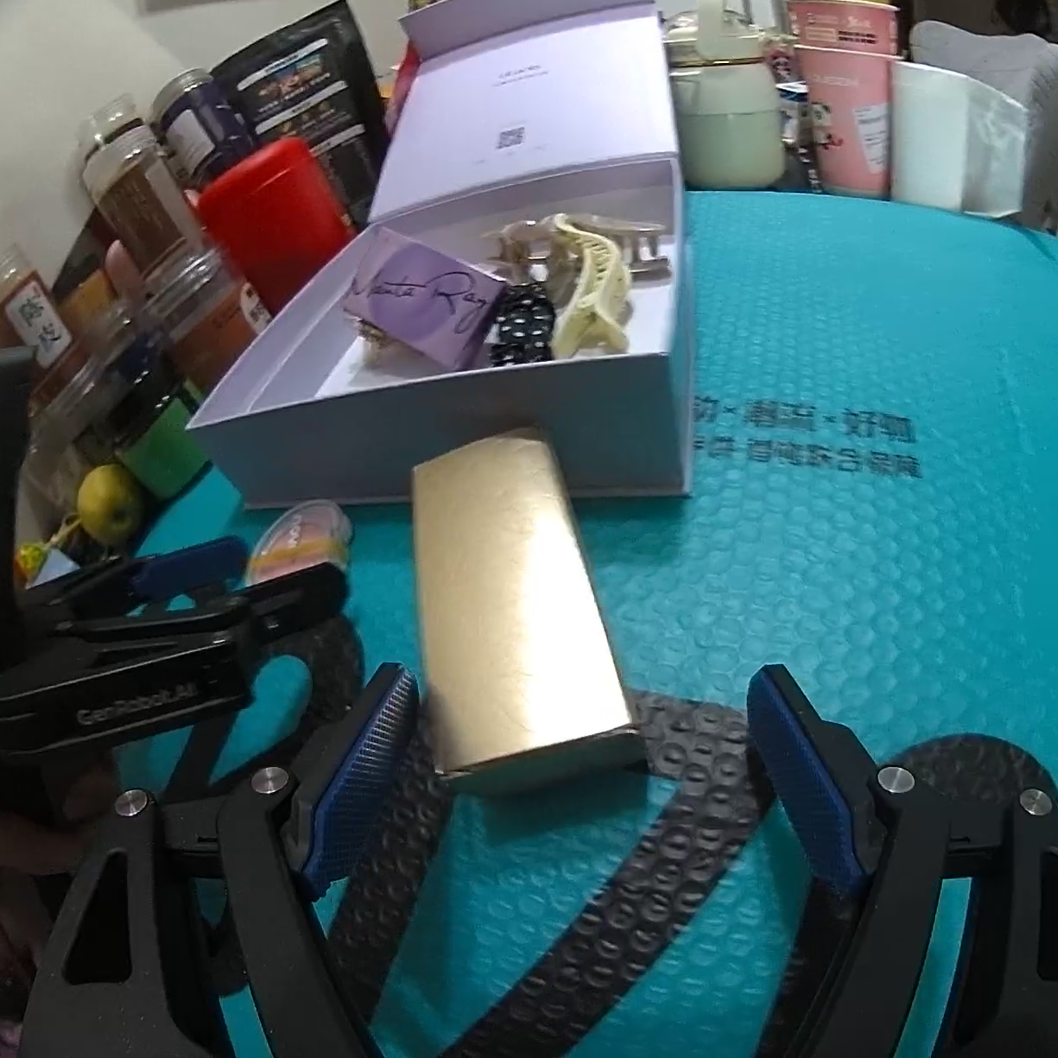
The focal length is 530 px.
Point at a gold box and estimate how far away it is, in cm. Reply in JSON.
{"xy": [524, 689], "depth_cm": 11.3}
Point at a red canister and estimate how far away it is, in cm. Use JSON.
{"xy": [275, 213], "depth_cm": 28.1}
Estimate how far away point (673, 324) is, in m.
0.15
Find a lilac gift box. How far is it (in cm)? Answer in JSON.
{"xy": [539, 104], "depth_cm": 29.5}
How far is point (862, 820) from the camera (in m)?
0.06
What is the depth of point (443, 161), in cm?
31.1
